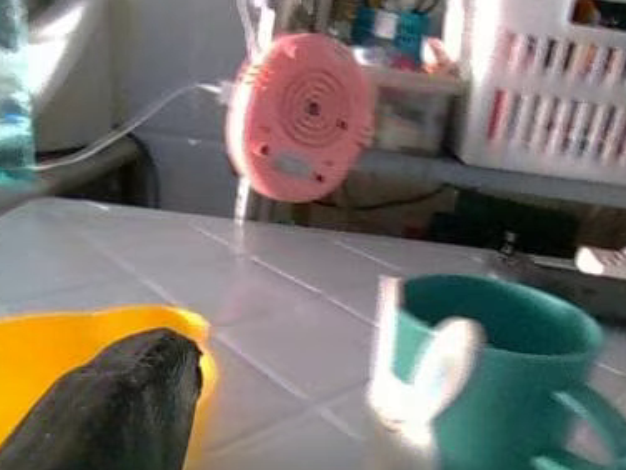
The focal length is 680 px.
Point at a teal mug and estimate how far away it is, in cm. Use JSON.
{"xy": [478, 392], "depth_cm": 22.3}
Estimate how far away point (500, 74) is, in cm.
64.6
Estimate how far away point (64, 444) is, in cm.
6.6
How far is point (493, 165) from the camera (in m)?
0.684
